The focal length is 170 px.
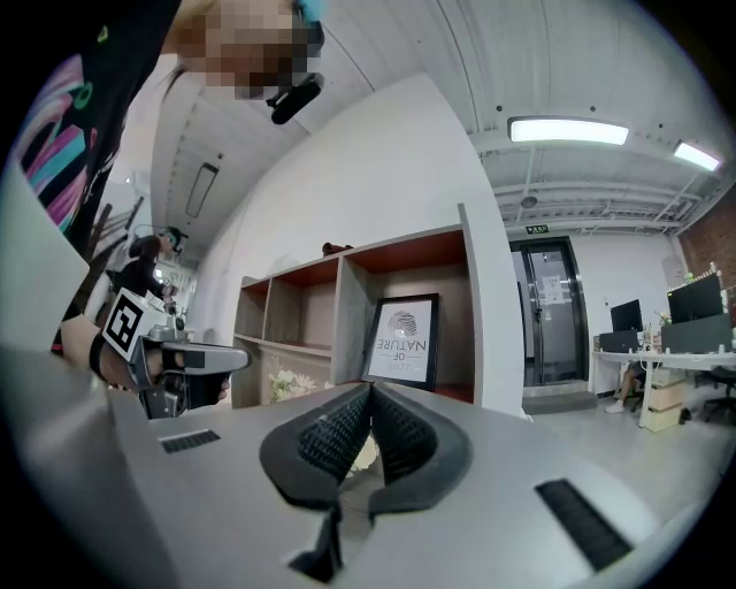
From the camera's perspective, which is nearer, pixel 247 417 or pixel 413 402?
pixel 247 417

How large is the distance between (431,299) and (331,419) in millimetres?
283

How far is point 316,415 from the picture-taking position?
0.064 meters

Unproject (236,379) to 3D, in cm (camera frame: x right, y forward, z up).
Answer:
(-43.8, 45.5, -28.1)

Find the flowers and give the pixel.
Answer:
[288,384]

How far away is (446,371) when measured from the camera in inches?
10.99

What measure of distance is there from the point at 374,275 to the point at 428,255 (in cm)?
13.5

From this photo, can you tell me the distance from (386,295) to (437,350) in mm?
155

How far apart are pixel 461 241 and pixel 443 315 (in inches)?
5.41

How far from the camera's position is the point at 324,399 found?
80 millimetres

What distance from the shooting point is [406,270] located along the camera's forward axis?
0.363 meters

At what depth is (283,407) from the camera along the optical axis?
0.068 meters

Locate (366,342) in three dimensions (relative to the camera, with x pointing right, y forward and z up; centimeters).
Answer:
(-0.7, 35.0, -10.0)

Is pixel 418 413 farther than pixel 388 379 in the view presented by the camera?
No

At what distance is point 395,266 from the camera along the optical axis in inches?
13.79

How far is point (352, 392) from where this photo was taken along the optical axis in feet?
0.297

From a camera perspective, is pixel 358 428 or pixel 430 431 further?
pixel 358 428

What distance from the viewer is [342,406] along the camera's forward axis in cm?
7.6
